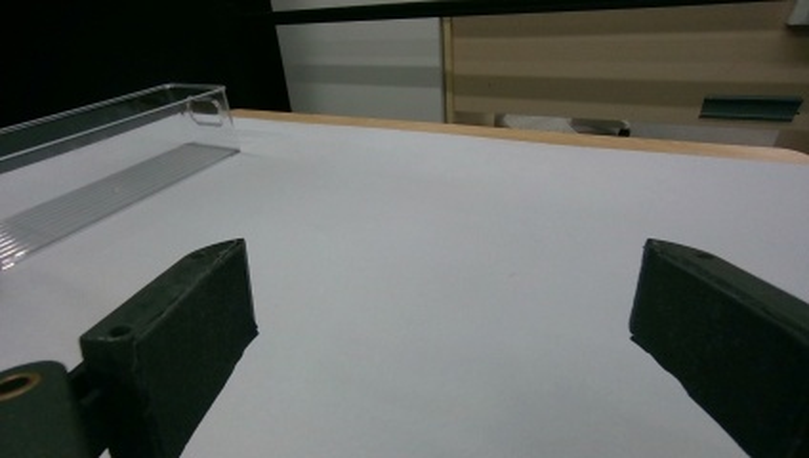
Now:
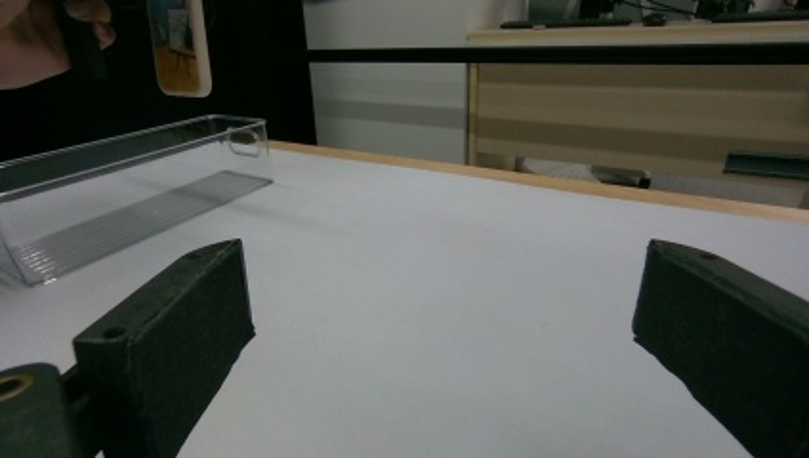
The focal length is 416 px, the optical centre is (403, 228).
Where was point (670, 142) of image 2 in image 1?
[648, 89]
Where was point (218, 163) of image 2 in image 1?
[180, 134]
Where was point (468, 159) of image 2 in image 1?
[446, 118]
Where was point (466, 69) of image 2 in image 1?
[439, 25]
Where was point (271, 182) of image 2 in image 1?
[238, 151]
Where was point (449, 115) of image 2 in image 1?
[424, 74]
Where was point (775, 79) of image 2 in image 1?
[751, 18]
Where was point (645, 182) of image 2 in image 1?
[625, 132]
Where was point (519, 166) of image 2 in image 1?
[499, 123]
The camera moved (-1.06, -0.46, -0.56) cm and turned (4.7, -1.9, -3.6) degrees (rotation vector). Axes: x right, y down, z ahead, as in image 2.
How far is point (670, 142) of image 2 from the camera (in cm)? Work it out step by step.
Match in image 1: (648, 89)
Lens distortion: small
Corrected for the turn = (648, 89) rotated by (-4.7, 1.9, 3.6) degrees = (668, 139)
Parallax in y = 139 - 142 = -3 px, too small to triangulate
Depth by eye ≈ 127.6 cm
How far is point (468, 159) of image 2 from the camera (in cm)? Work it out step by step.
Match in image 1: (446, 118)
Lens distortion: small
Corrected for the turn = (446, 118) rotated by (-4.7, 1.9, 3.6) degrees = (465, 157)
Parallax in x = 465 - 468 = -3 px, too small to triangulate
Depth by eye ≈ 161.1 cm
